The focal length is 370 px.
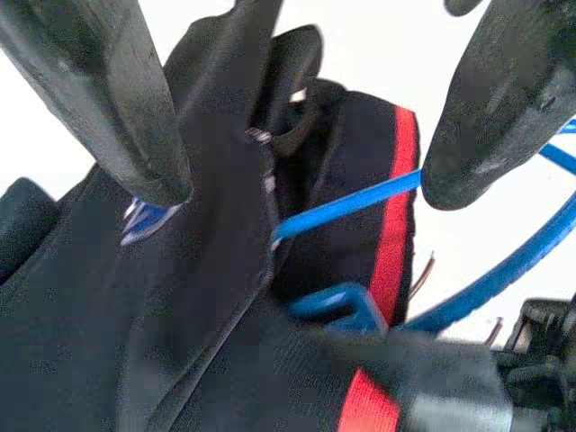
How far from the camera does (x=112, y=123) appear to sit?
6.1cm

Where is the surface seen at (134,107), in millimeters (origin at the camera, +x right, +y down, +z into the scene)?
(-27, -19, 64)

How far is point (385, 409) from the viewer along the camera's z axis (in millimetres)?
88

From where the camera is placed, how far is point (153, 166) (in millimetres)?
75

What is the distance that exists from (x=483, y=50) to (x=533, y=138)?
1.9 cm

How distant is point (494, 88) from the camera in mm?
64

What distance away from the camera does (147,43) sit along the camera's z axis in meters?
0.068

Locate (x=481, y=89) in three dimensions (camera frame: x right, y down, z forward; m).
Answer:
(0.036, -0.023, 0.068)

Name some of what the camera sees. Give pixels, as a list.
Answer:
- black garment (224, 341)

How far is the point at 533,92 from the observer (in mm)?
56

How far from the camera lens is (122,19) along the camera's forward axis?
6.2cm

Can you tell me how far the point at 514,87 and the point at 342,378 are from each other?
0.076 metres

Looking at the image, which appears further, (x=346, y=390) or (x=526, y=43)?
(x=346, y=390)

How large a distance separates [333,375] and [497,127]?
7.0 centimetres

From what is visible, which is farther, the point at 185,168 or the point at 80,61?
the point at 185,168

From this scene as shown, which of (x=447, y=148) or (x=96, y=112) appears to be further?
(x=447, y=148)

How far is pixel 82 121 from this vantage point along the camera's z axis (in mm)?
60
